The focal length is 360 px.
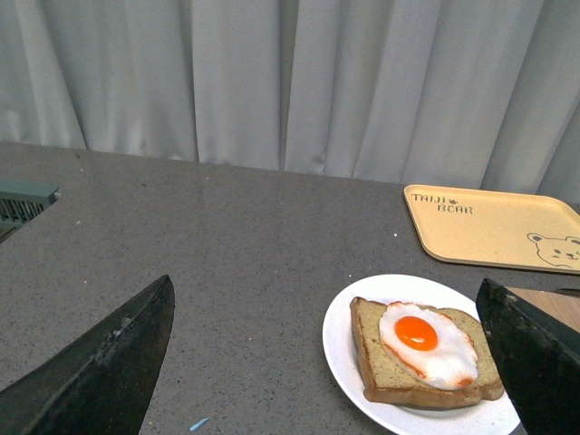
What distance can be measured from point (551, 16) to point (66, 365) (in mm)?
755

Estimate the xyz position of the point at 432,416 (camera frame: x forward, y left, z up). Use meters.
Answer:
(0.320, -0.128, -0.173)

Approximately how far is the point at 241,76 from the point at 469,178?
1.562 ft

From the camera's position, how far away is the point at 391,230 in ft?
1.955

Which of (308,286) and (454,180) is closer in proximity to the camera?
(308,286)

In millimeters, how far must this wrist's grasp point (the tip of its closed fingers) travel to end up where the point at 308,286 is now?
374

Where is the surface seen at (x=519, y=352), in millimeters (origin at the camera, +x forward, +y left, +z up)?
(81, -52, -29)

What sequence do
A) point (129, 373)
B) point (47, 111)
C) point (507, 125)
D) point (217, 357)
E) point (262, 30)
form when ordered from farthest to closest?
point (47, 111) > point (507, 125) > point (262, 30) > point (217, 357) > point (129, 373)

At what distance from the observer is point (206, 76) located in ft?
2.177

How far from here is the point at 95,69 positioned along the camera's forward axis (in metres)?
0.702

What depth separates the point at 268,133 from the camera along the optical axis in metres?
0.708

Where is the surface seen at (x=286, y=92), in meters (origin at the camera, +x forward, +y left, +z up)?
(0.671, 0.005, 0.241)

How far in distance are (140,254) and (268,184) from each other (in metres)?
0.289

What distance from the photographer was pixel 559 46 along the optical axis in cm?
57.5

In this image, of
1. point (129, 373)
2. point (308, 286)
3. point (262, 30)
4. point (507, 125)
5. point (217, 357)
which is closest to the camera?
point (129, 373)

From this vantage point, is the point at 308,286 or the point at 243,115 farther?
the point at 243,115

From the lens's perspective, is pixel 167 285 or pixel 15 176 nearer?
pixel 167 285

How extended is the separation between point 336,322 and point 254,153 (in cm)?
44.1

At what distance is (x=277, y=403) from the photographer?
1.092 ft

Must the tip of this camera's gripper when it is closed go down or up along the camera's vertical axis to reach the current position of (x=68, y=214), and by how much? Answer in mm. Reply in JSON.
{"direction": "up", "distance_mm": 32}

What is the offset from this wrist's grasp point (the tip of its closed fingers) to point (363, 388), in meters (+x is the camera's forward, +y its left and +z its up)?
(0.228, -0.058, -0.133)

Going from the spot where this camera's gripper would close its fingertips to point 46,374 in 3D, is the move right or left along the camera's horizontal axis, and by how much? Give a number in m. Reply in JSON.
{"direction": "left", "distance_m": 0.053}

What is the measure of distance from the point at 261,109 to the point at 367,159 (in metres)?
0.226

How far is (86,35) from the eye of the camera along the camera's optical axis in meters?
0.664

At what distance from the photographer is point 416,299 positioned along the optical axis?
1.453ft

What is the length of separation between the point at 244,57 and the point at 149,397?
0.641 meters

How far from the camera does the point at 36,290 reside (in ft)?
1.427
